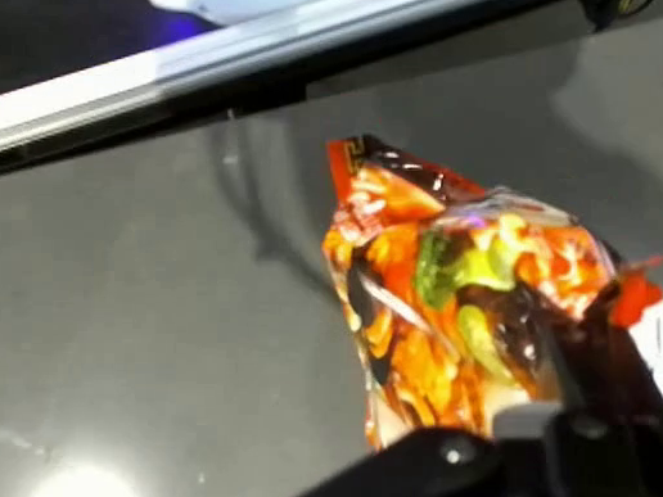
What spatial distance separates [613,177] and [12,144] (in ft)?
1.357

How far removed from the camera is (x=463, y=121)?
0.571 meters

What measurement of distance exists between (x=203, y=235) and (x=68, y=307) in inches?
3.18

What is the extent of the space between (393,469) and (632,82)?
0.519 meters

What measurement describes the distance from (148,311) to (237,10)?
0.974 ft

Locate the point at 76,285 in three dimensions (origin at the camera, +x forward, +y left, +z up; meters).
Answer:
(0.524, 0.136, -0.021)

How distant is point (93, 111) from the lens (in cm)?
70.0

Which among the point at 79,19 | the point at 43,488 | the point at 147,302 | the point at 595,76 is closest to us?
the point at 43,488

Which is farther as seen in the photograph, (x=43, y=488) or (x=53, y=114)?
(x=53, y=114)

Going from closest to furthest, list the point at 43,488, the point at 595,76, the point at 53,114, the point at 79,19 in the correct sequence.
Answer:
the point at 43,488 < the point at 595,76 < the point at 53,114 < the point at 79,19

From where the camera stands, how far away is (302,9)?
2.395 ft

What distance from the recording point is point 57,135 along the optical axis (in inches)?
27.48

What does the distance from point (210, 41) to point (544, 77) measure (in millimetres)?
259

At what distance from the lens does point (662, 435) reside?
122 mm

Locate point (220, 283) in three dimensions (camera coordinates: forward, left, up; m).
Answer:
(0.521, 0.060, -0.019)

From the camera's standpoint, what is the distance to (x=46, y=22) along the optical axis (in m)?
0.764

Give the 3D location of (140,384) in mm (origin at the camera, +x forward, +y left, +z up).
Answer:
(494, 97, -70)

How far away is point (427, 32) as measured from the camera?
75.5cm

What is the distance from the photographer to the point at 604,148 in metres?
0.558

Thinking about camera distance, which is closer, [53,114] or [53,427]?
[53,427]

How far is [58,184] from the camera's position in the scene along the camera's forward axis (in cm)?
55.9

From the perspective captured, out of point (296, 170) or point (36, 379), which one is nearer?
point (36, 379)

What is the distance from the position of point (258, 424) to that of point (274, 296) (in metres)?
0.073
